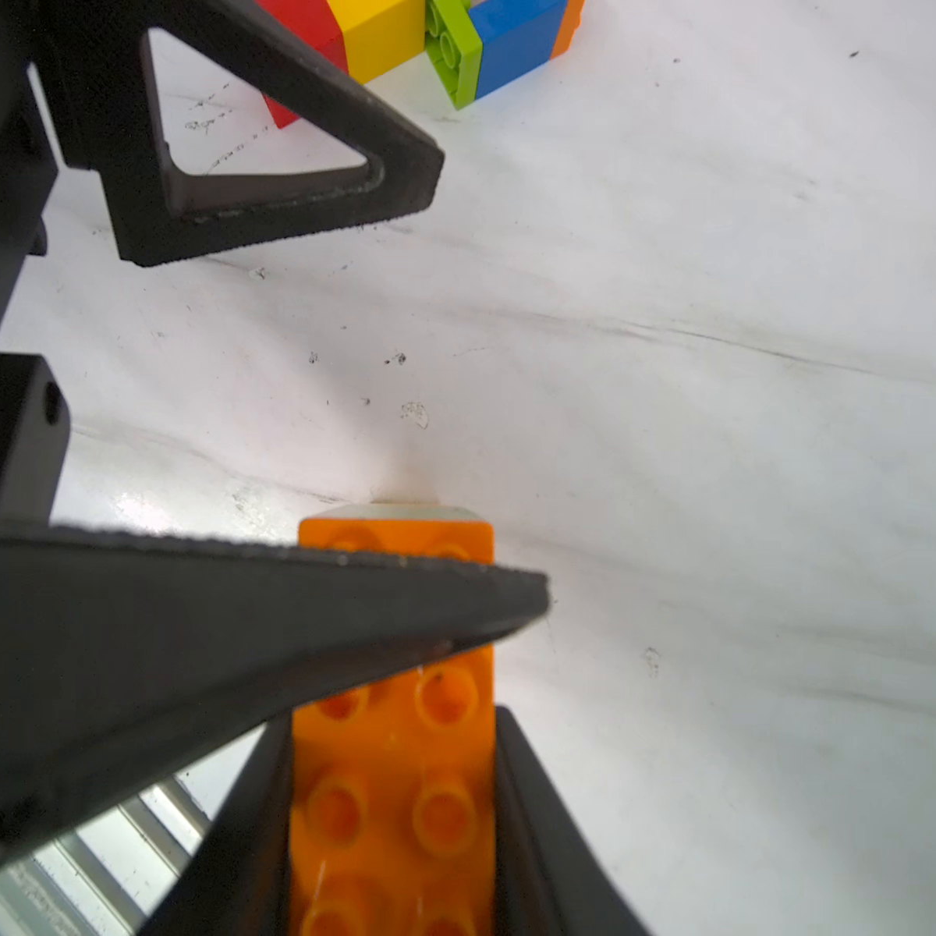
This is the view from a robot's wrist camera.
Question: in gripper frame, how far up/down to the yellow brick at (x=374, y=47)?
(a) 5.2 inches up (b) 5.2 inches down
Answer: a

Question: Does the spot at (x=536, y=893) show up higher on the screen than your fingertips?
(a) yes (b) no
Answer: b

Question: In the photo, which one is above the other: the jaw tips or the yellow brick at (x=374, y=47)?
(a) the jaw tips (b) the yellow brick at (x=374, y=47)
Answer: b

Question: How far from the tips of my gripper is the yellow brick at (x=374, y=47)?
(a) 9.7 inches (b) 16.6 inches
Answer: a

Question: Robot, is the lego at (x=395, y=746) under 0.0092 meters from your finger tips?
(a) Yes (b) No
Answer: b

